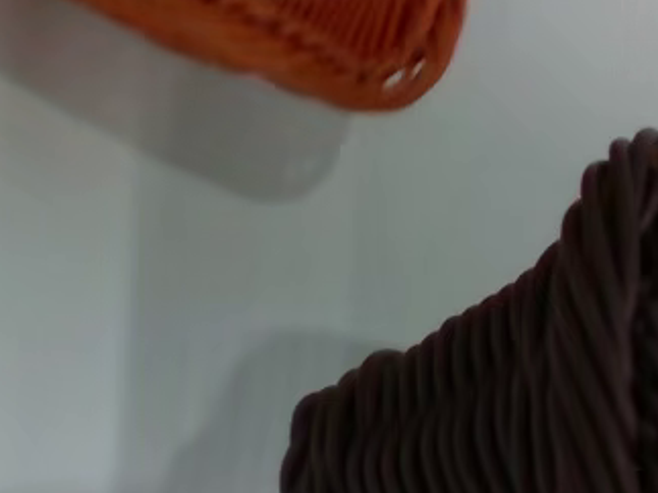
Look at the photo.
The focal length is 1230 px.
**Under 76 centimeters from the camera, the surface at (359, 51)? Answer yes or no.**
yes

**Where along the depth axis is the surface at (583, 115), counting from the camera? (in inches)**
19.5 inches

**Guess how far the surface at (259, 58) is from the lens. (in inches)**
11.4 inches

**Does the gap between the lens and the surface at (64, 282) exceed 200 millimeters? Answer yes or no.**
yes

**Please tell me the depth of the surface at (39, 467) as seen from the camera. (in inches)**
13.4 inches

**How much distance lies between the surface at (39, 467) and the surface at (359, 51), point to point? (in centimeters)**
14.4 centimeters

